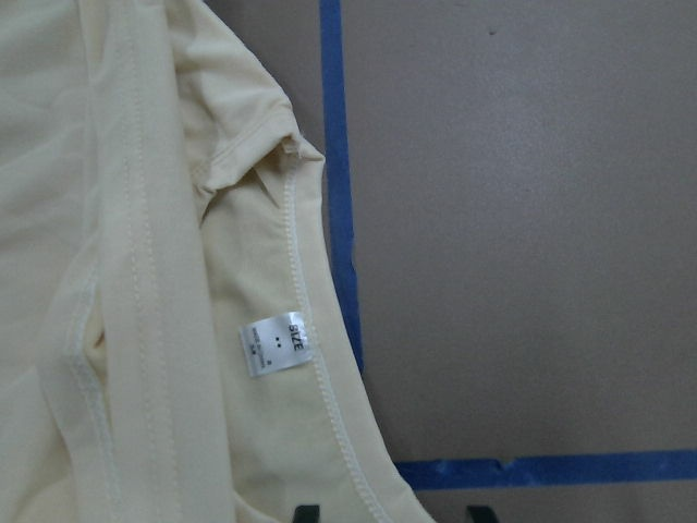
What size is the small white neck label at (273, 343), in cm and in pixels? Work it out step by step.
True span ≈ 2.6 cm
Edge pixels: (244, 352), (306, 334)
Apparent span = √((306 - 244)² + (352 - 334)²) = 65 px
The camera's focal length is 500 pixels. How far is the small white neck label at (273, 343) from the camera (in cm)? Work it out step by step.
Distance from the camera = focal length · true span / apparent span = 500 · 2.6 / 65 = 20.0 cm
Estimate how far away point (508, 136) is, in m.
0.214
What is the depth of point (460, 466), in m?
0.180
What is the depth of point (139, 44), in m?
0.223
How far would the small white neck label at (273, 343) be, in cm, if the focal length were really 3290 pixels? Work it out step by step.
Distance from the camera = focal length · true span / apparent span = 3290 · 2.6 / 65 = 131.6 cm
